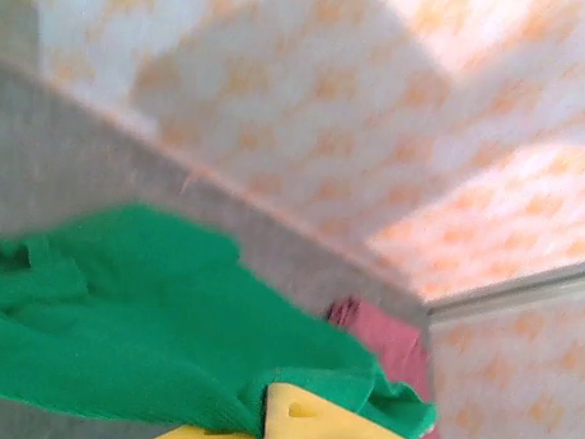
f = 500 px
[request] how far apart the spot at <471, 293> and the spot at <429, 215>
Give it in millimeters. Return JSON.
[reply] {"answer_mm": 277}
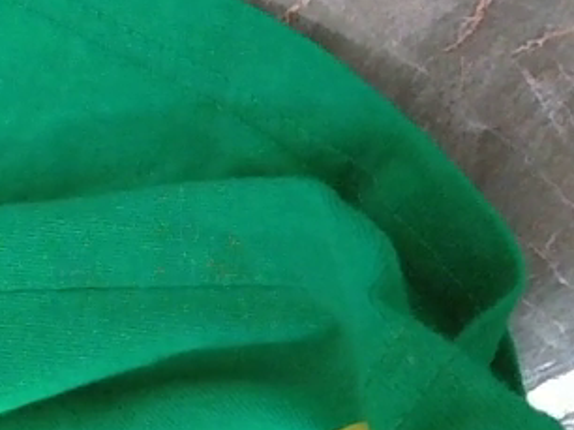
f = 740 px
[request] how far apart the spot at <239, 160> and the spot at <325, 267>
Give it in millimeters. Return JSON.
[reply] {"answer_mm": 25}
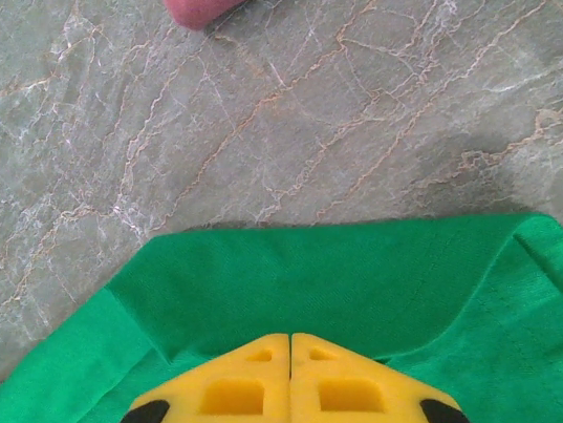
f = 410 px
[request] how far apart the spot at <416, 354> and the spot at <553, 373>
Give it in millimeters. Return JSON.
[reply] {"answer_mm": 39}
